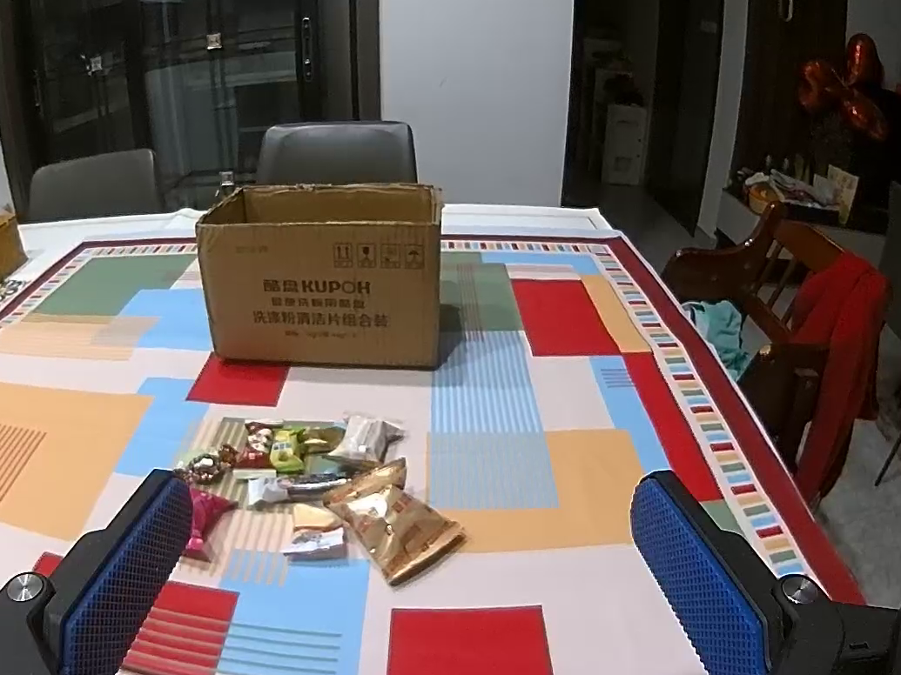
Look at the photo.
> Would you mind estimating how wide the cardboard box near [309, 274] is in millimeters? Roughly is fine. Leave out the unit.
228
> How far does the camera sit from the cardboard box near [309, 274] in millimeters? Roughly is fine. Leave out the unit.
484
